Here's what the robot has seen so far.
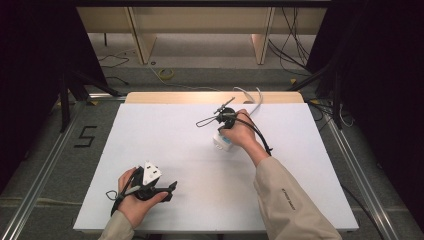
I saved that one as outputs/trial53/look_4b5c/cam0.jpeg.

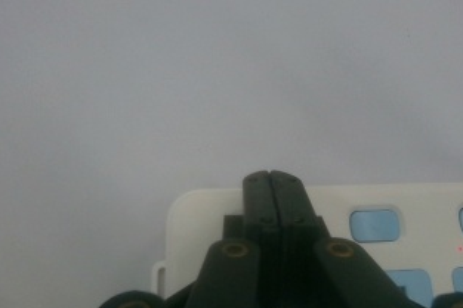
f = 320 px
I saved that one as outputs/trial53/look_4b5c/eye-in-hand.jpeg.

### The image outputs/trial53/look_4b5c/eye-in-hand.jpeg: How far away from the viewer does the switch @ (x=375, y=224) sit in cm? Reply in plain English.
11.7 cm, roughly.

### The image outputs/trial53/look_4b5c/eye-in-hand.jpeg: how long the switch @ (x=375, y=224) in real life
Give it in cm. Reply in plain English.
Roughly 1.8 cm.

